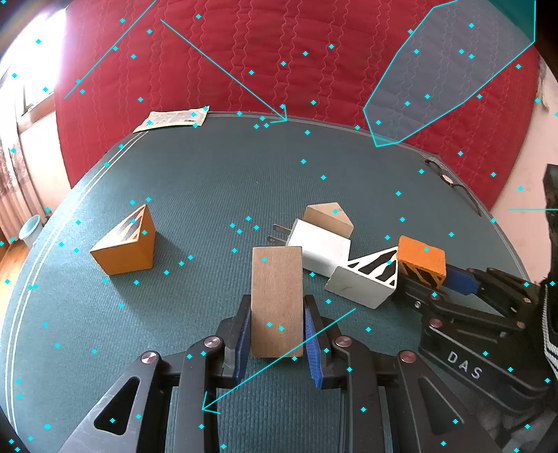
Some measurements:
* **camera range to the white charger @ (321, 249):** 6 inches
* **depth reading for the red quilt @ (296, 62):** 13 inches
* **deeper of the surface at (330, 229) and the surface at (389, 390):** the surface at (330, 229)
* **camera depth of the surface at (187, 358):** 3 inches
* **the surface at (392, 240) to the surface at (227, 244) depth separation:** 1 inch
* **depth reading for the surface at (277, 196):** 8 inches
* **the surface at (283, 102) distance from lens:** 16 inches
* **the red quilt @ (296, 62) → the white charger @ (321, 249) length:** 18 inches
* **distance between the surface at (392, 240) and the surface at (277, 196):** 5 inches
